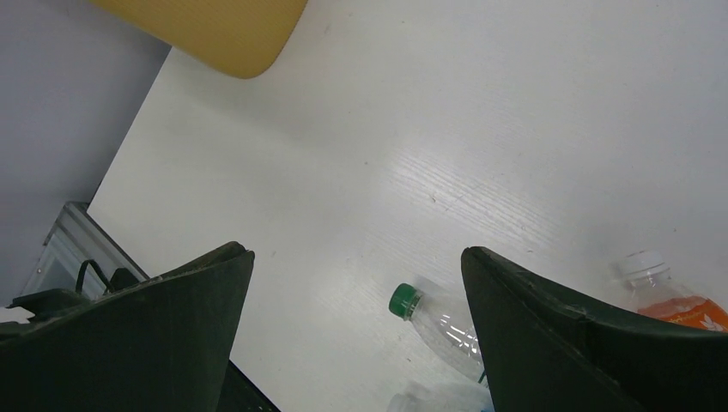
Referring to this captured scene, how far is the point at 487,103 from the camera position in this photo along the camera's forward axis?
391 mm

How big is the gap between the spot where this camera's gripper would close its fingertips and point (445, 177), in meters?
0.268

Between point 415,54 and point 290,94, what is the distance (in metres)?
0.171

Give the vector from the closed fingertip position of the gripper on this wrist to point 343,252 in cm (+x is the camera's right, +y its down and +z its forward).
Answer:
(-1.7, 3.8, 27.9)

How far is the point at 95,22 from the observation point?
1.787 feet

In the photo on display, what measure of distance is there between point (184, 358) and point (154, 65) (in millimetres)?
680

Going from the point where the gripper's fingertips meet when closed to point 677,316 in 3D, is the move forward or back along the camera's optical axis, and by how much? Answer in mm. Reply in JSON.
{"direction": "forward", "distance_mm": 109}

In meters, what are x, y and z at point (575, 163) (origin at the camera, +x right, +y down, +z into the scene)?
(0.204, -0.039, 0.350)

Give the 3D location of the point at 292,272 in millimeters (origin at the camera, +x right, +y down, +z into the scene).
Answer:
(-84, 83, 451)

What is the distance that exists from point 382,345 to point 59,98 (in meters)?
0.598

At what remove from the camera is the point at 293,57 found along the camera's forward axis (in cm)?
50.0

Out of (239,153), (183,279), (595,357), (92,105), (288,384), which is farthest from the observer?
(92,105)

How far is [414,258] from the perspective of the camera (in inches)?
15.59

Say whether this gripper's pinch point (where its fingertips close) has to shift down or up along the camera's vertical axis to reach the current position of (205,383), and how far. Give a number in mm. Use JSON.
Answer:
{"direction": "down", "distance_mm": 34}

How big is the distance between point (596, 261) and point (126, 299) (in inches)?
14.39

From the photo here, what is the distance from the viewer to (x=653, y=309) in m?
0.288

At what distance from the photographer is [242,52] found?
1.550ft

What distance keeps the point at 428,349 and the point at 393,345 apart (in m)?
0.038

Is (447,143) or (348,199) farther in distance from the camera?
(348,199)

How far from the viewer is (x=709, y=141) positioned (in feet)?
1.027

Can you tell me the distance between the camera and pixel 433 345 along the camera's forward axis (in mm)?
374

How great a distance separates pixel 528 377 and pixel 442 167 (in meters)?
0.322

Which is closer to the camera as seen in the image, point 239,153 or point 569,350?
point 569,350

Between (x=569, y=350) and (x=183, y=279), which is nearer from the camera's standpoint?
(x=569, y=350)

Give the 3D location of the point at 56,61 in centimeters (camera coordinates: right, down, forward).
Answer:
(-44.4, -20.8, 53.3)

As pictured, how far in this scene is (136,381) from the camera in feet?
0.242

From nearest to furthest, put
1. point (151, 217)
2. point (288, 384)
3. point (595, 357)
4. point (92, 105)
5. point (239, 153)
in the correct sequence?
1. point (595, 357)
2. point (288, 384)
3. point (239, 153)
4. point (151, 217)
5. point (92, 105)
